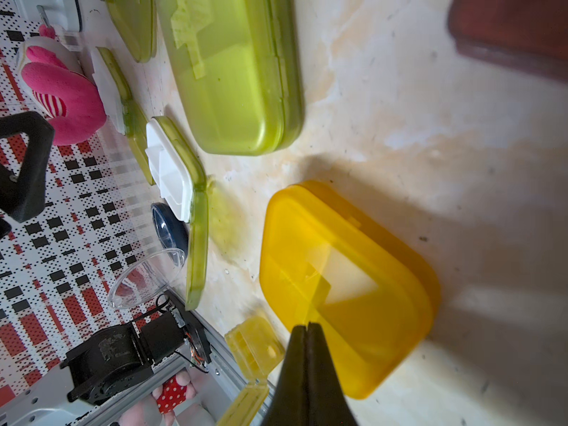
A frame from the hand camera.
| pixel (325, 217) camera range | 8 cm |
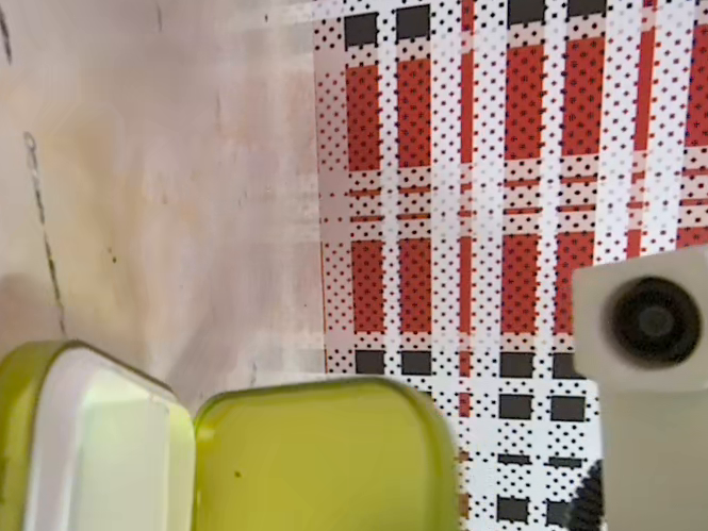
| pixel (559, 478) camera range | 58 cm |
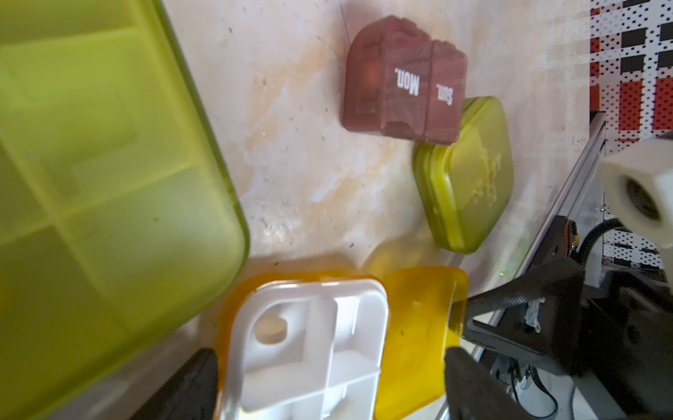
| pixel (292, 22) camera range | 10 cm |
